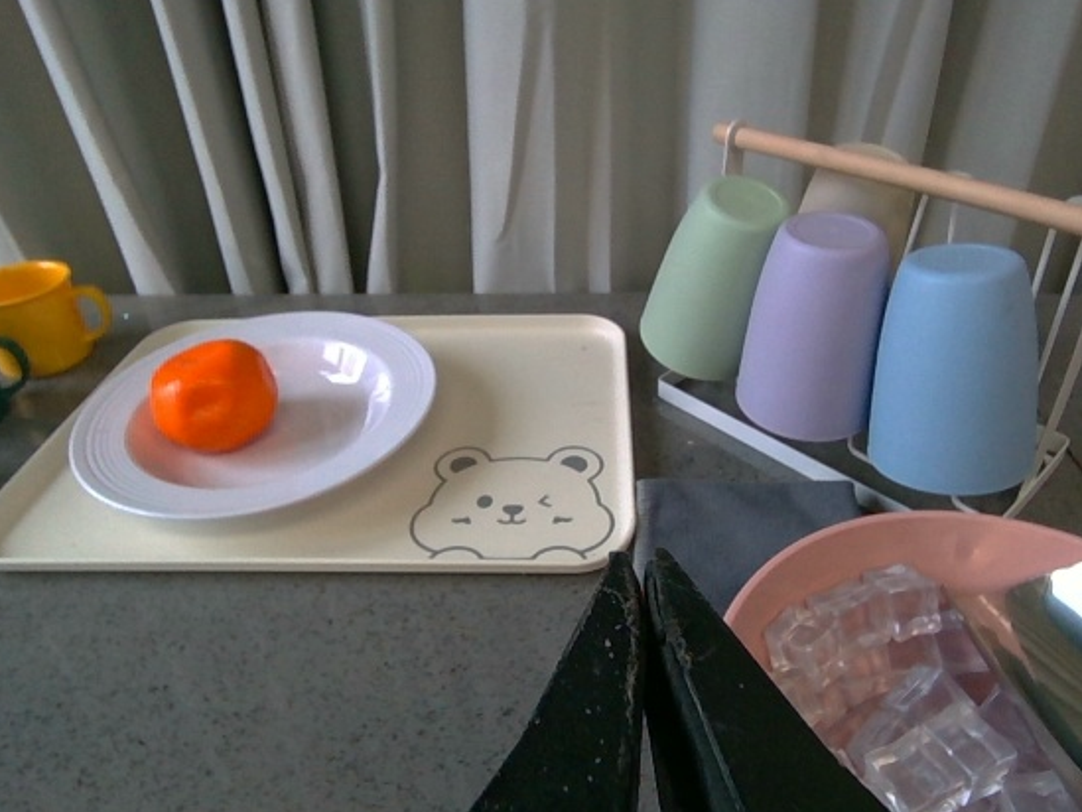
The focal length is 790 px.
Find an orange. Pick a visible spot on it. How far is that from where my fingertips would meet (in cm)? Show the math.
Where the fingertips would meet: pixel (639, 573), depth ≈ 10.0 cm
Orange: pixel (211, 393), depth ≈ 46.9 cm
Ahead = object depth − fingertip depth = 46.9 − 10.0 = 36.9 cm
Right of the fingertips ≈ -22.8 cm
Down from the fingertips ≈ -2.5 cm
Straight-line distance = √(ahead² + right² + down²) = √(36.9² + (-22.8)² + (-2.5)²) = 43.4 cm
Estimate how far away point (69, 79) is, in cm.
58.8
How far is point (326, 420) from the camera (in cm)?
52.5
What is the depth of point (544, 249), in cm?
66.3
